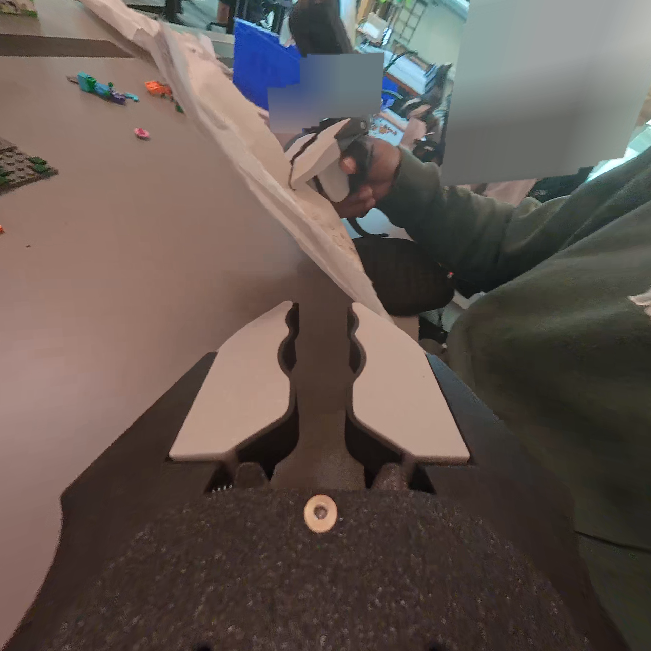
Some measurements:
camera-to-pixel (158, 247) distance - 24 centimetres.
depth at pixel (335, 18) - 24 centimetres.
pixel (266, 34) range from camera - 61 centimetres.
